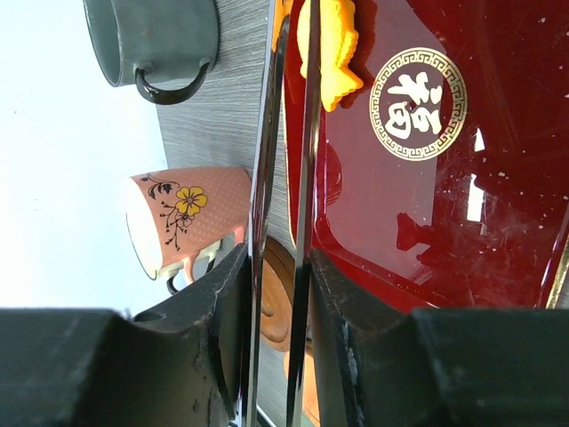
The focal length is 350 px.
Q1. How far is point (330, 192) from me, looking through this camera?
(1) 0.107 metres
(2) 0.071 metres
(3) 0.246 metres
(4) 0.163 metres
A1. (3)

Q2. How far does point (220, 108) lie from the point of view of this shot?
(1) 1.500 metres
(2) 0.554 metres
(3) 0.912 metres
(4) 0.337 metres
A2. (4)

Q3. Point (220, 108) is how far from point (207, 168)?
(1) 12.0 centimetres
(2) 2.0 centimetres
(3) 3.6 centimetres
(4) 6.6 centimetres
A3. (4)

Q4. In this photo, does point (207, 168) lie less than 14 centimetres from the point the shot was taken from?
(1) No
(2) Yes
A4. (1)

